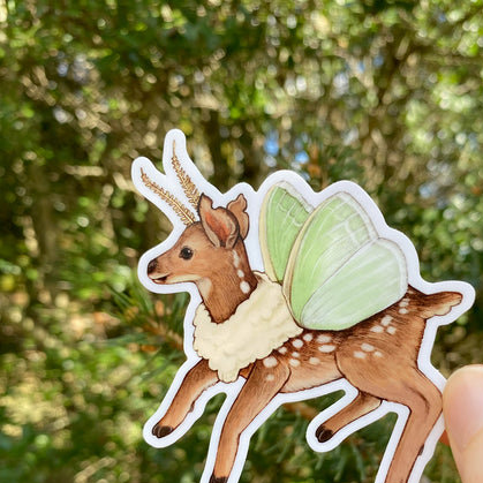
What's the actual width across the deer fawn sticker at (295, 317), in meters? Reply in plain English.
Measured across, the deer fawn sticker at (295, 317) comes to 0.065 m.

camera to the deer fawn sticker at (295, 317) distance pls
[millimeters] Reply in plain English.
The camera is separated from the deer fawn sticker at (295, 317) by 171 mm.

